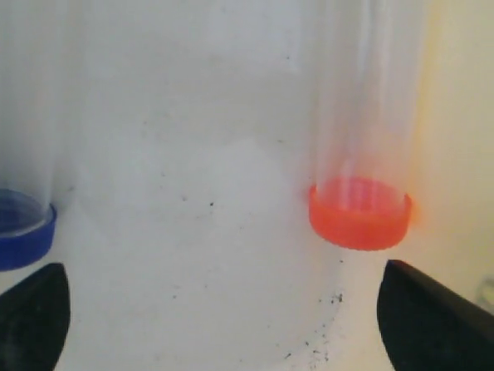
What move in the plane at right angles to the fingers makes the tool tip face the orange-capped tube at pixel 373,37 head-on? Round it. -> Right: 2 inches, up: 3 inches.
